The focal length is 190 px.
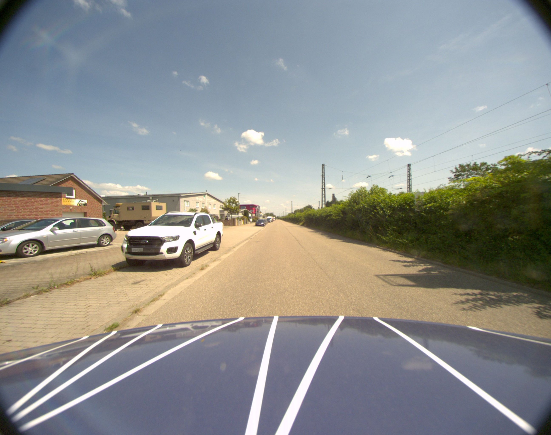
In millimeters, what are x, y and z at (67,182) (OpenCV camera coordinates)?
(-22574, -4009, 20928)

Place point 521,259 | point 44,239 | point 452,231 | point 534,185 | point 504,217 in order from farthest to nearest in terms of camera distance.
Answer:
point 44,239 → point 452,231 → point 504,217 → point 521,259 → point 534,185

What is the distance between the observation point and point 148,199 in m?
40.5

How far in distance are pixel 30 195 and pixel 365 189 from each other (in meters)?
19.8

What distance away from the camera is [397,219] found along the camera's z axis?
9.07 metres

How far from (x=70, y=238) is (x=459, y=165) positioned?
178ft

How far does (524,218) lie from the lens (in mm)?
4170

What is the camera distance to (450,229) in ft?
20.2

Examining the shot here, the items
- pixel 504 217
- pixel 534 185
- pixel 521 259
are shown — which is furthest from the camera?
pixel 504 217

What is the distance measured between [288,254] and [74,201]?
26.5m

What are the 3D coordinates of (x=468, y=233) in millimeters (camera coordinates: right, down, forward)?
(5835, 412, 5890)

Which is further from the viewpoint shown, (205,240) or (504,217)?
(205,240)

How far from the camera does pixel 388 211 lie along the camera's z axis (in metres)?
9.69

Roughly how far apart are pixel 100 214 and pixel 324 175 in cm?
3289

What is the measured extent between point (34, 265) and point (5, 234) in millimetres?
2516

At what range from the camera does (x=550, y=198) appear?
13.3 ft

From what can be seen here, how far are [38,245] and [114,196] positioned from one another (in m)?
44.9

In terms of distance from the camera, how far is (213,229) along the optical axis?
29.4 feet

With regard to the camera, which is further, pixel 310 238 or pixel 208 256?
pixel 310 238

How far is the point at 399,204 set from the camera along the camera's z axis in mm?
9067

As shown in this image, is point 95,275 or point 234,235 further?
point 234,235

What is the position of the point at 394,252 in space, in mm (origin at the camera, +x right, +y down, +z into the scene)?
(4835, 1341, 7939)

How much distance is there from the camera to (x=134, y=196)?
4098 cm
